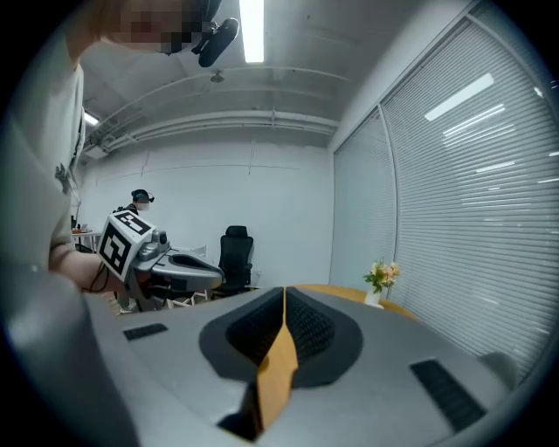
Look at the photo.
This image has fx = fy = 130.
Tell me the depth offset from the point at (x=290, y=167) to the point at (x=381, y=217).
-3.9 feet
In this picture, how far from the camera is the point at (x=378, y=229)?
3.4 feet
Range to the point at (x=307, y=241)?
7.0 feet
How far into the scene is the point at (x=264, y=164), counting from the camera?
7.1 feet
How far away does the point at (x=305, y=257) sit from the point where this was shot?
7.0 feet
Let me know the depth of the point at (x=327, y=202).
7.1 feet
